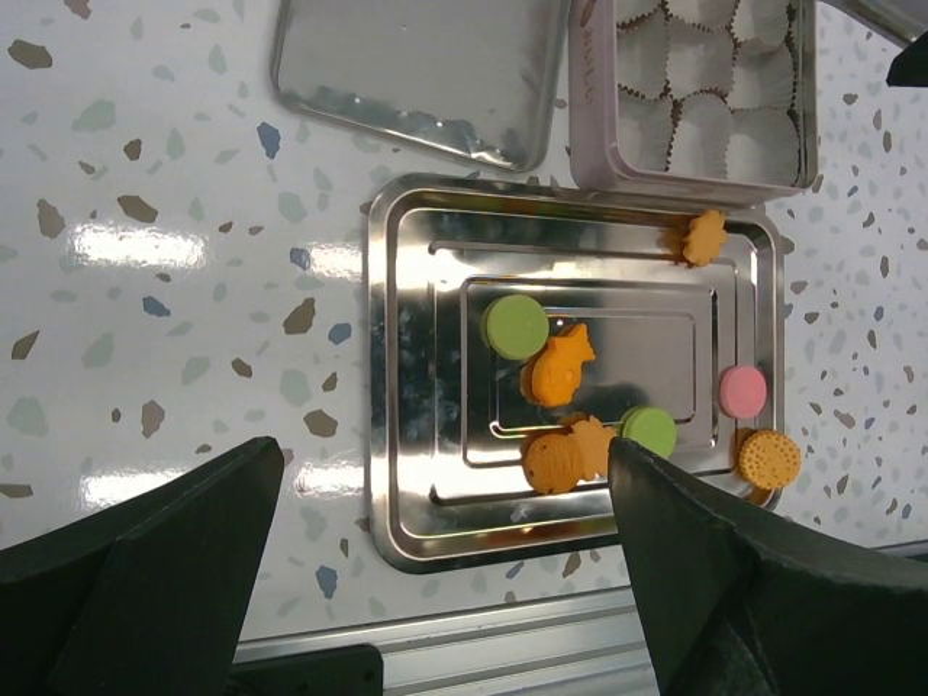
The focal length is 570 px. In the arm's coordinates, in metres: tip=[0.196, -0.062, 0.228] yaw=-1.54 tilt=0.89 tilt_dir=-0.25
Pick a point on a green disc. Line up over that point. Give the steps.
Green disc: pixel (514, 319)
Where the gripper would land: (339, 392)
Error right in the image ≈ 0.116 m
Error up in the image ≈ 0.048 m
Image right, in the arm's axes = (cos(yaw), sin(yaw)) = (cos(-1.54), sin(-1.54)) = (0.031, -1.000)
Image up, in the arm's axes = (-sin(yaw), cos(yaw)) = (1.000, 0.031)
Move = error right × image right + error up × image up = 0.116 × (0.031, -1.000) + 0.048 × (1.000, 0.031) = (0.052, -0.115) m
Target = tip + move = (0.196, -0.062) + (0.052, -0.115) = (0.248, -0.177) m
Distance to move = √(0.052² + (-0.115)²) = 0.126 m
Already lined up (within 0.02 m)? 0.126 ≥ 0.02, so no
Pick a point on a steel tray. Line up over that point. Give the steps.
Steel tray: pixel (456, 245)
Where the gripper would land: (339, 392)
Error right in the image ≈ 0.076 m
Error up in the image ≈ 0.097 m
Image right, in the arm's axes = (cos(yaw), sin(yaw)) = (cos(-1.54), sin(-1.54)) = (0.031, -1.000)
Image up, in the arm's axes = (-sin(yaw), cos(yaw)) = (1.000, 0.031)
Move = error right × image right + error up × image up = 0.076 × (0.031, -1.000) + 0.097 × (1.000, 0.031) = (0.099, -0.073) m
Target = tip + move = (0.196, -0.062) + (0.099, -0.073) = (0.295, -0.135) m
Distance to move = √(0.099² + (-0.073)²) = 0.123 m
Already lined up (within 0.02 m)? 0.123 ≥ 0.02, so no
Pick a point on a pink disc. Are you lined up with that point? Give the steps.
Pink disc: pixel (743, 390)
Where the gripper would land: (339, 392)
Error right in the image ≈ 0.322 m
Error up in the image ≈ -0.004 m
Image right, in the arm's axes = (cos(yaw), sin(yaw)) = (cos(-1.54), sin(-1.54)) = (0.031, -1.000)
Image up, in the arm's axes = (-sin(yaw), cos(yaw)) = (1.000, 0.031)
Move = error right × image right + error up × image up = 0.322 × (0.031, -1.000) + (-0.004) × (1.000, 0.031) = (0.006, -0.322) m
Target = tip + move = (0.196, -0.062) + (0.006, -0.322) = (0.202, -0.384) m
Distance to move = √(0.006² + (-0.322)²) = 0.322 m
Lined up (within 0.02 m)? 0.322 ≥ 0.02, so no
